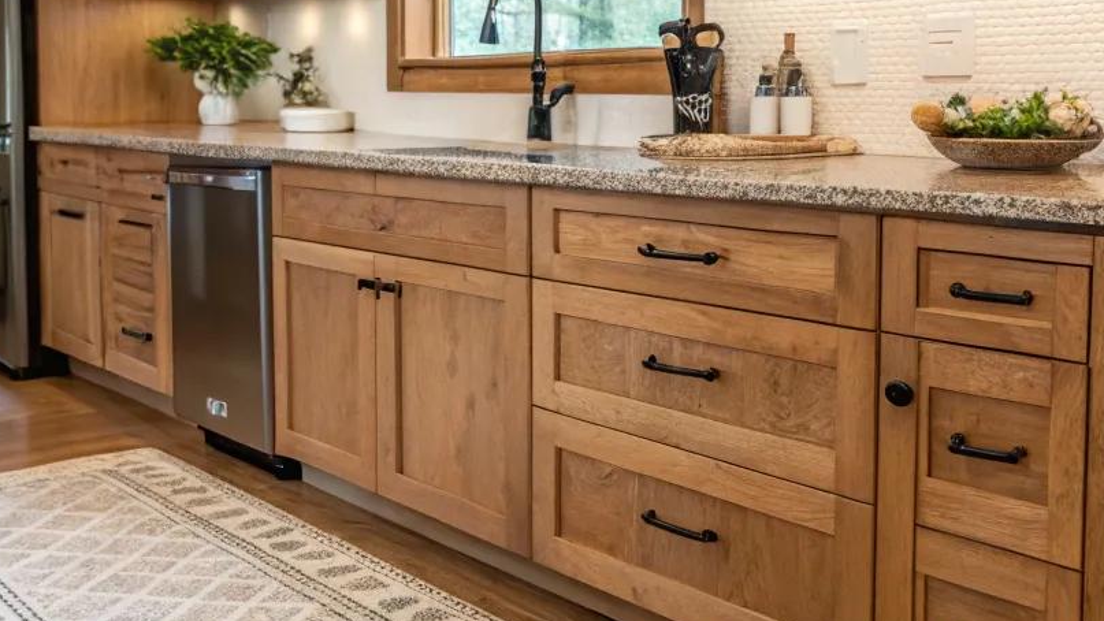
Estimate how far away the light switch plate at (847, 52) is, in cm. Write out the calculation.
Endpoints: (850, 24), (850, 87)
Actual size ≈ 12.8 cm
Apparent size = 87 - 24 = 63 px
Focal length ≈ 1340 px
Depth = focal length * actual size / apparent size = 1340 * 12.8 / 63 = 272.3 cm
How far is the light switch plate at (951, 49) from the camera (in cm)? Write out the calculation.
Endpoints: (948, 15), (948, 82)
Actual size ≈ 12.8 cm
Apparent size = 82 - 15 = 67 px
Depth = focal length * actual size / apparent size = 1340 * 12.8 / 67 = 256.0 cm
